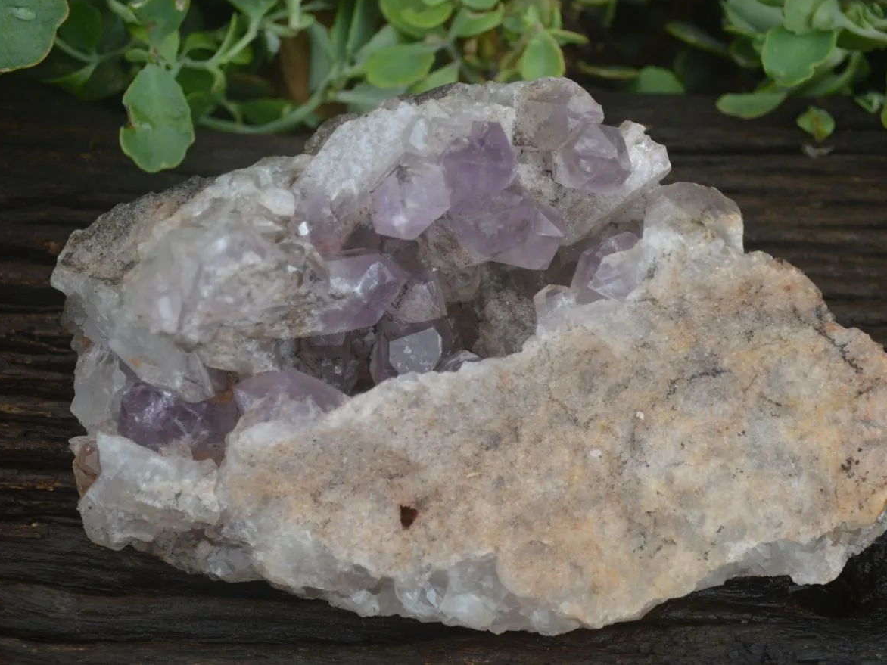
From the look of it, the mineral specimen is 0.356 m from the camera.
The segment joining the green leaf located at (155, 121) and pixel (87, 125) has a length of 0.042 m.
The green leaf located at (155, 121) is at a depth of 0.425 m.
Between the mineral specimen located at (468, 377) and pixel (813, 32), the distance is 0.158 m.
Of pixel (813, 32) and pixel (152, 296), the camera is farther from pixel (813, 32).
